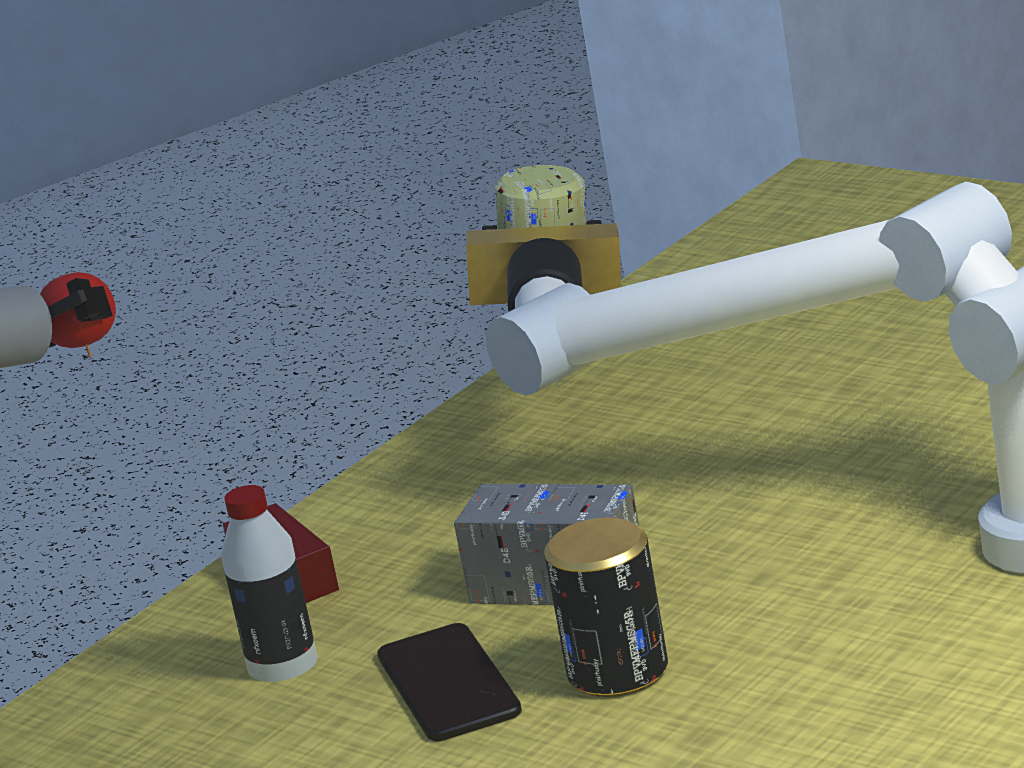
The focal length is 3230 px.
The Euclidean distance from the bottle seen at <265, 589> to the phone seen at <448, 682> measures 0.15 meters.
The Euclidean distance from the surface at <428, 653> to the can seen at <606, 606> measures 0.18 meters.
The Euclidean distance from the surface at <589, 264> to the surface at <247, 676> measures 0.47 meters.
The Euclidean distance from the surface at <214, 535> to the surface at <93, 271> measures 1.09 meters.
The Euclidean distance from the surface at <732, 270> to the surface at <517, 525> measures 0.25 meters.
